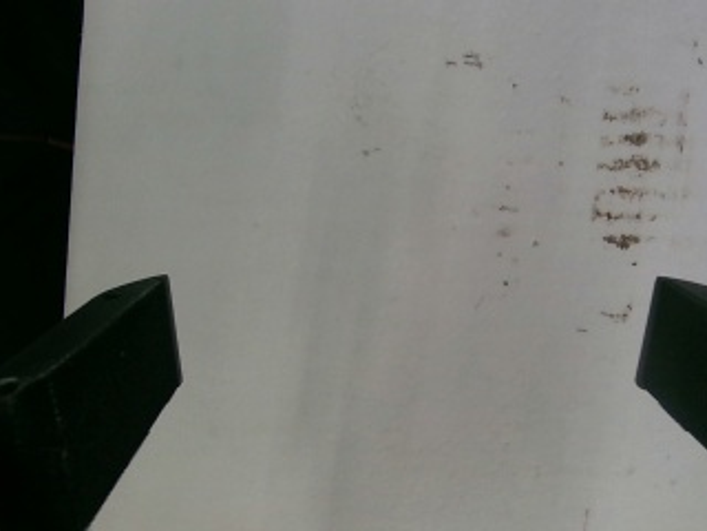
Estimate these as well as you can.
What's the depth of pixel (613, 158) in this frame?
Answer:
It's 20.9cm away.
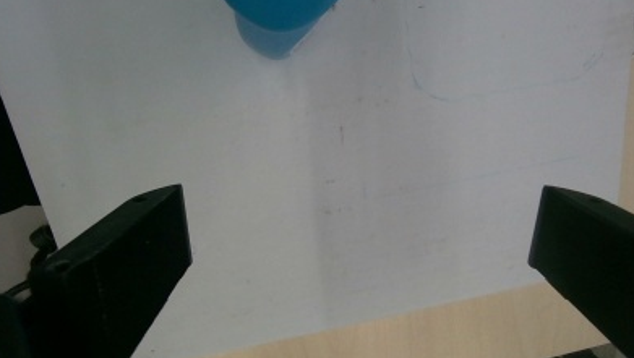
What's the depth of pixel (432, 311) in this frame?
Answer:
It's 33.8cm away.
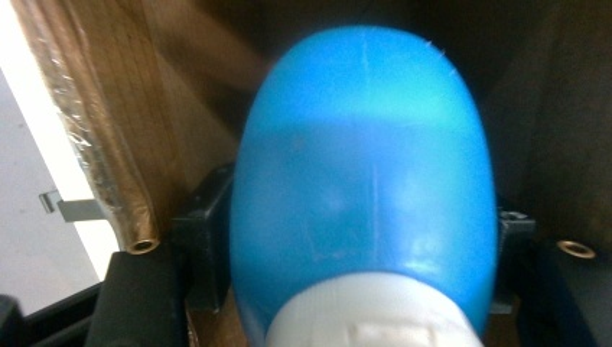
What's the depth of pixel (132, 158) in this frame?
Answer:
It's 6.2cm away.
